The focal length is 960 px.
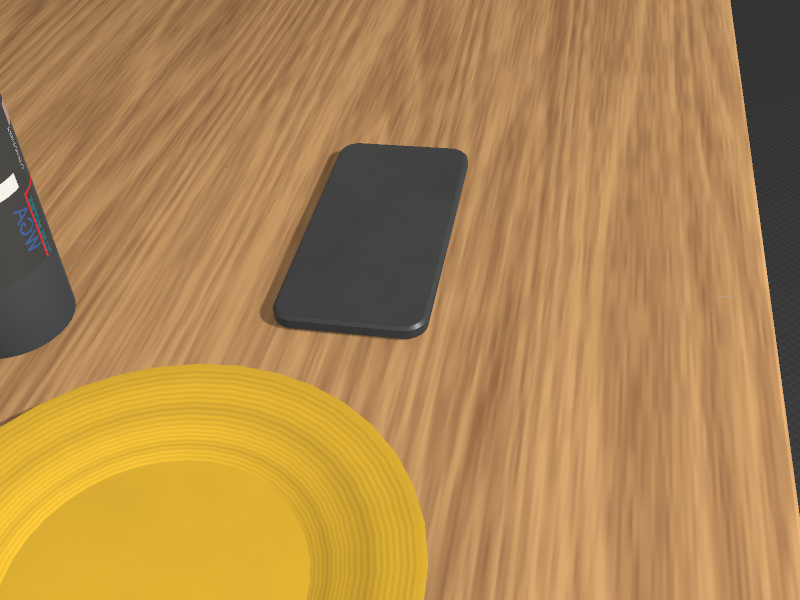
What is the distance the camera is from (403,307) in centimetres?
45.6

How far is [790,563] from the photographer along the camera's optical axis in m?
0.35

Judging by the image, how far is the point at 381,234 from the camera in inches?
19.69

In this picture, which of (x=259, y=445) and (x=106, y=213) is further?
(x=106, y=213)

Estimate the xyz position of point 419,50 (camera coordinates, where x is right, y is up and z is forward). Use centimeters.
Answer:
(1.4, 17.5, 67.2)

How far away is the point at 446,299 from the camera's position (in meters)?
0.47

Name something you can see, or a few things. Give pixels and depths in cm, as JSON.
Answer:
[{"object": "phone", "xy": [375, 243], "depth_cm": 49.5}]

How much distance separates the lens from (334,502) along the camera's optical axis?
37.0cm

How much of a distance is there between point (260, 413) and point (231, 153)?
230mm

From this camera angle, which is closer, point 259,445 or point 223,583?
point 223,583

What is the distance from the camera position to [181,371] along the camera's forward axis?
1.375 ft

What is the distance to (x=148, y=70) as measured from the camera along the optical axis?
67.1 centimetres

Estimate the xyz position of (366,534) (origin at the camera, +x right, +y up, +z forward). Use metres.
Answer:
(-0.012, -0.087, 0.356)

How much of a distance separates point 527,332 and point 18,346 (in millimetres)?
240

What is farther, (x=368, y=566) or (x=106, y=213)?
(x=106, y=213)

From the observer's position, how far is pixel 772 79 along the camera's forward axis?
246.2 cm

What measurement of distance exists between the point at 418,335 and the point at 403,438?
0.06 metres

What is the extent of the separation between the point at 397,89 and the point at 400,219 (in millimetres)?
156
